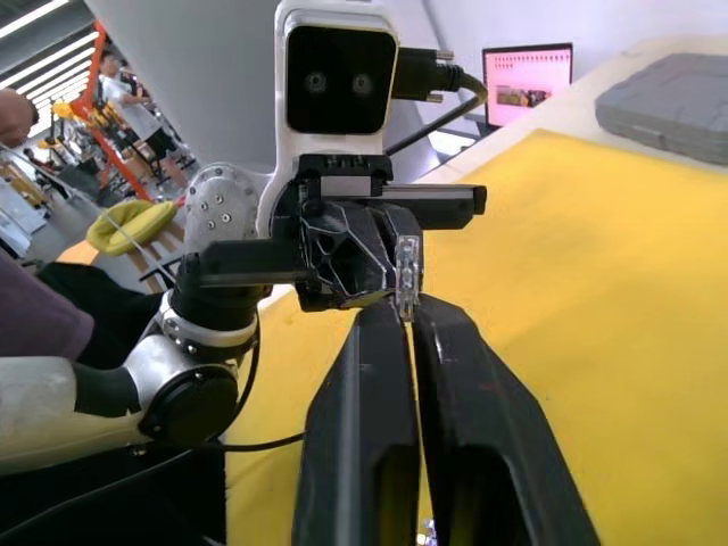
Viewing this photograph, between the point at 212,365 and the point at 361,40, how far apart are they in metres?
0.21

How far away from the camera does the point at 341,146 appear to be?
18.1 centimetres

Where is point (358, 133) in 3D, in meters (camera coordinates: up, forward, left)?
(0.055, 0.180, 0.002)

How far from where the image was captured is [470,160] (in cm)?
63.9

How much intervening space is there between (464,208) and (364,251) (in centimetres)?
8.6

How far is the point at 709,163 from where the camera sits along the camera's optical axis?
16.10 inches

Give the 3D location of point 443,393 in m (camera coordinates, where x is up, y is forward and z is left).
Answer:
(-0.018, 0.065, -0.012)

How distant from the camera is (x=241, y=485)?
0.33 meters

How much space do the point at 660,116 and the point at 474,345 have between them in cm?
52.6

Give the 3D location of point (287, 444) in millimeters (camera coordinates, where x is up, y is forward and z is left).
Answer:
(-132, 335, 58)

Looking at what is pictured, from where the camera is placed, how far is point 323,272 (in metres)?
0.14

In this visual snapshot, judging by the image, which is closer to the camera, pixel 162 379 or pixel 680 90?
pixel 162 379

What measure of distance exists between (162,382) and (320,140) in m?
0.18

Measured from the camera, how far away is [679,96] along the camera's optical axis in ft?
1.61

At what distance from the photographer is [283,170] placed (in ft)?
0.60

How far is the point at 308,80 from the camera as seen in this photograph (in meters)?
0.17

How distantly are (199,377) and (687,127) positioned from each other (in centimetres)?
48.4

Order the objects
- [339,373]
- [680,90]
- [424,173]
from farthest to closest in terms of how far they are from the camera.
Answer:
[424,173], [680,90], [339,373]

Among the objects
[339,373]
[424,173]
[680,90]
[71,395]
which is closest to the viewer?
[339,373]

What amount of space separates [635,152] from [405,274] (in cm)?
47.4

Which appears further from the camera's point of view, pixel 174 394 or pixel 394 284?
pixel 174 394

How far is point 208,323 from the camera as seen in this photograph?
0.897ft

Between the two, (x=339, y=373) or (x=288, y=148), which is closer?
(x=339, y=373)
